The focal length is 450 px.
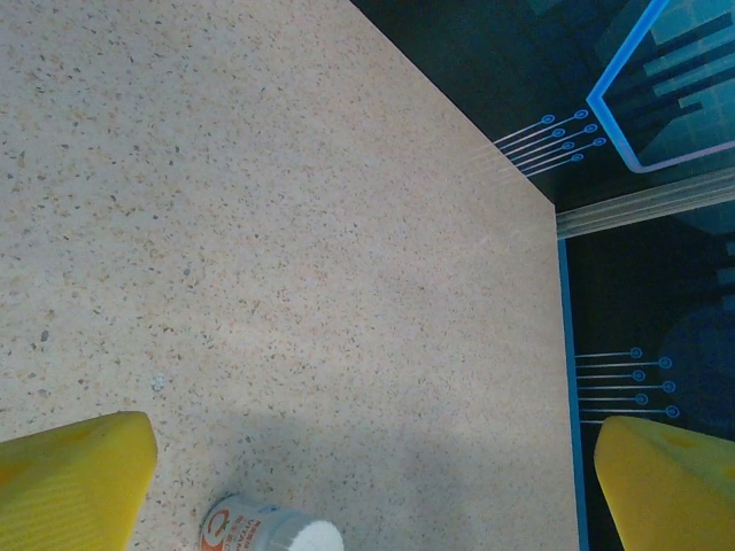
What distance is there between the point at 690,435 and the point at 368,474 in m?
0.325

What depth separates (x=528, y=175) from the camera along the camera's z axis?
75.3cm

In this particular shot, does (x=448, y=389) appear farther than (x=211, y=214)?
Yes

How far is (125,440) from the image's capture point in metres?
0.084

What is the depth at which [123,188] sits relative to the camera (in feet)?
0.884

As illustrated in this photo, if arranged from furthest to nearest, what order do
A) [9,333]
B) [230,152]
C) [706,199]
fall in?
1. [706,199]
2. [230,152]
3. [9,333]

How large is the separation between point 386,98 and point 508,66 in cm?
17.2

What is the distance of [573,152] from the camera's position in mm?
688

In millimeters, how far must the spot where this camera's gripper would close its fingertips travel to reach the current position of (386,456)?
322

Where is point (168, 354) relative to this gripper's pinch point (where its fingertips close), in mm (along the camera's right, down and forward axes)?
(-122, 14, 178)

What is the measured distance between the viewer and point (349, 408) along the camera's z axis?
369mm

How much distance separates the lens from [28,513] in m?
0.062

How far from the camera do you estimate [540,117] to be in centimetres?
62.5

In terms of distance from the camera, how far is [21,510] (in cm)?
6.1

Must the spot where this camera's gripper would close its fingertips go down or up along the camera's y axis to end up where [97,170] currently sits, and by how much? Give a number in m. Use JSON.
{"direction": "up", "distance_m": 0.096}

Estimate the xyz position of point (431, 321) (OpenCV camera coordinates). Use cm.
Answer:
(6.8, 5.0, 47.5)

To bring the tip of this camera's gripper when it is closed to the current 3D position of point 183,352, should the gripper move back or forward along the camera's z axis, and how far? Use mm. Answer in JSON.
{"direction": "forward", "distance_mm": 184}

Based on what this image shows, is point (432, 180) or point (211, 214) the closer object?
point (211, 214)

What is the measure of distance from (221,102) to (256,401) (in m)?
0.220

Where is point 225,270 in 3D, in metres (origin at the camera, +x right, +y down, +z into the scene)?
(-0.098, -0.003, 0.310)

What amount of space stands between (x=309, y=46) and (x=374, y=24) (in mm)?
127

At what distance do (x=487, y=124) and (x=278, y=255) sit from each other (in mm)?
437

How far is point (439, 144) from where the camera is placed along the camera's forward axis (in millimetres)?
561

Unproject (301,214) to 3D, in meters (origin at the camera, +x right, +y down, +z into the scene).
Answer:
(-0.055, -0.050, 0.371)

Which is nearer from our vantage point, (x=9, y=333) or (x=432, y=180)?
(x=9, y=333)

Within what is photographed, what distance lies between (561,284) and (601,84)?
37.8 centimetres

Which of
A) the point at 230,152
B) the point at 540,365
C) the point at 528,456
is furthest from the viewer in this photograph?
the point at 540,365
